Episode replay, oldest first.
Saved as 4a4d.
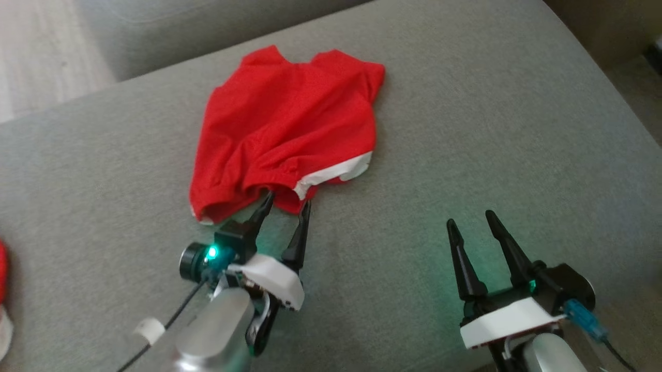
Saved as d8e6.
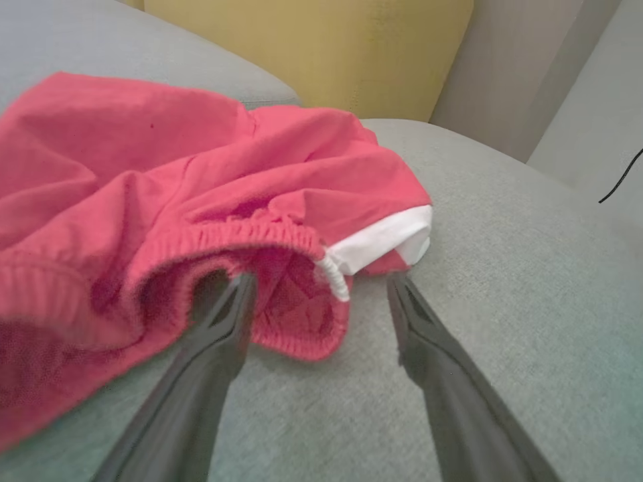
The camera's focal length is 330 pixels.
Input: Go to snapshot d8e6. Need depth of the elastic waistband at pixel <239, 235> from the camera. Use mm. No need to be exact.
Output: 105
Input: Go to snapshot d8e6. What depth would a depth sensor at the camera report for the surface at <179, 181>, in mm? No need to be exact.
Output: 145
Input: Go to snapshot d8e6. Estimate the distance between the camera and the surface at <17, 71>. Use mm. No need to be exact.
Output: 390
